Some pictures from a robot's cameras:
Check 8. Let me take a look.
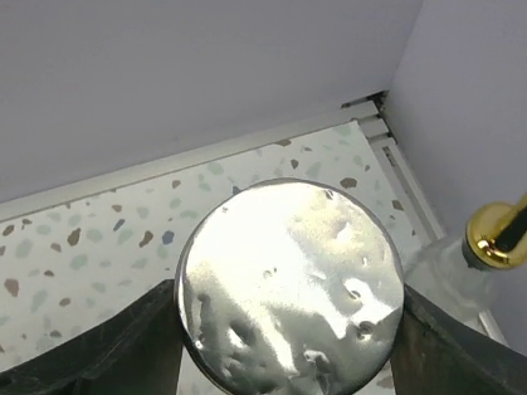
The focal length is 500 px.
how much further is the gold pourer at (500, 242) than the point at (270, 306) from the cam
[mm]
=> 117
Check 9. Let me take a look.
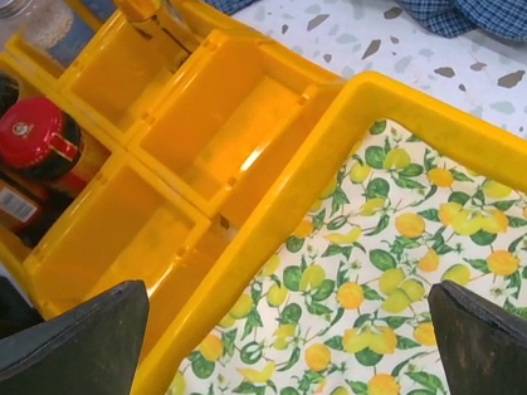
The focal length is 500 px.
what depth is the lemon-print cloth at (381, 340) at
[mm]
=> 351
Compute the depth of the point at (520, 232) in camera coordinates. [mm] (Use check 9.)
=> 368
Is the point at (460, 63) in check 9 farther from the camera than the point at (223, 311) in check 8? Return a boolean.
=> True
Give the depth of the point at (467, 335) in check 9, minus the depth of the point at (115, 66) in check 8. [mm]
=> -335
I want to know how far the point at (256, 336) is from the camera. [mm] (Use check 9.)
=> 408
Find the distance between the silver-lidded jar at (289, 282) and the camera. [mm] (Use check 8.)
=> 117
